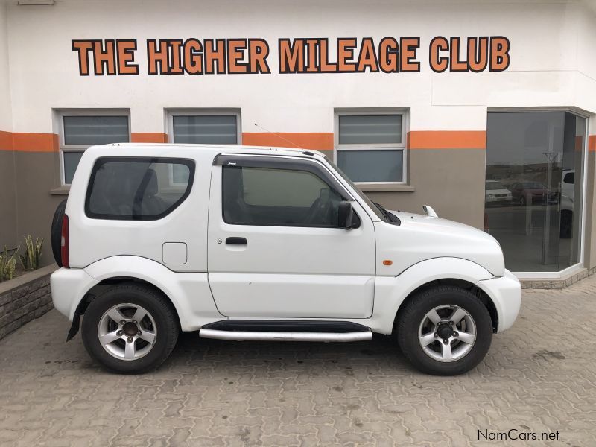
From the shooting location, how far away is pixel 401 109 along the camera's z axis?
23.0ft

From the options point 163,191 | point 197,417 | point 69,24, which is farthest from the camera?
point 69,24

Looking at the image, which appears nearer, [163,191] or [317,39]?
[163,191]

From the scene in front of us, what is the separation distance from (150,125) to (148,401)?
4.50 metres

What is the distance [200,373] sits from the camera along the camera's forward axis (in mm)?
4020

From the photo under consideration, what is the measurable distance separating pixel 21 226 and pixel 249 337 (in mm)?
4992

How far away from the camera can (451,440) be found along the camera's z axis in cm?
304

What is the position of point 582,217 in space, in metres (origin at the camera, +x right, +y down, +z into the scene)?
(4.77, -0.11, 7.67)

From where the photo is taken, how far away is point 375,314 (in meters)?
3.87

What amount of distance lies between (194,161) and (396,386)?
2.53 m

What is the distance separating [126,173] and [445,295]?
2.89 m

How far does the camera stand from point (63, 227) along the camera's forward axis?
3.88m

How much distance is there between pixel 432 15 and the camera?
22.1 feet

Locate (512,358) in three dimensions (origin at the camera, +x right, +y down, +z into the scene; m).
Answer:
(2.04, 1.29, 4.36)

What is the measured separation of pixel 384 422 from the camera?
128 inches

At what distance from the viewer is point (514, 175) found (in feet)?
23.6

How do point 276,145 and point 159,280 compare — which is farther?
point 276,145

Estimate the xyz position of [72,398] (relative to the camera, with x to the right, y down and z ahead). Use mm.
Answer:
(-1767, 1376, 3590)

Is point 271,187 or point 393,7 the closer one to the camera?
point 271,187

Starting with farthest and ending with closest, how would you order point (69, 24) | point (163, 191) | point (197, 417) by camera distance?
point (69, 24)
point (163, 191)
point (197, 417)

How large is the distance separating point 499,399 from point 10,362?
170 inches

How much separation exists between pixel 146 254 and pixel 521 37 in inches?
244

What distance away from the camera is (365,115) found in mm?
7109
